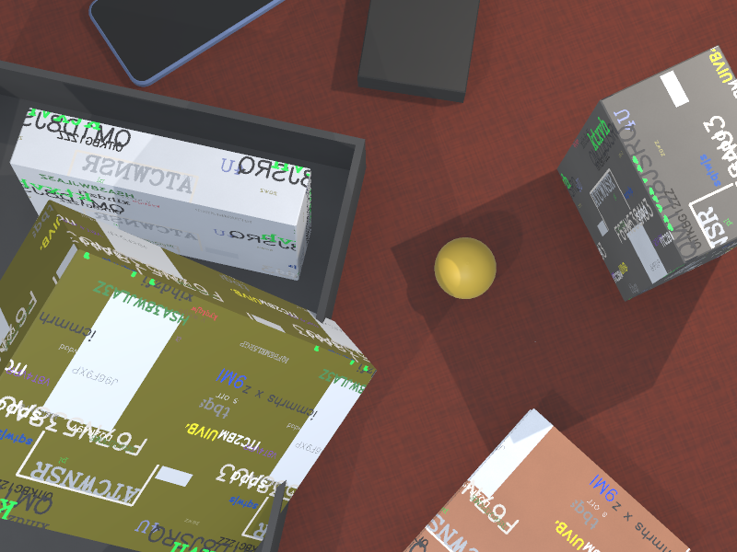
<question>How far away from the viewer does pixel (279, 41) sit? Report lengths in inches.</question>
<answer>33.5 inches</answer>
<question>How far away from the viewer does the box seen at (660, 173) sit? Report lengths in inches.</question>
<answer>26.3 inches</answer>
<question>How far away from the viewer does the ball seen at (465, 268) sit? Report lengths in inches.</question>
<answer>31.0 inches</answer>
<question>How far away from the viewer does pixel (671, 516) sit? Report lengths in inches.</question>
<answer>31.6 inches</answer>
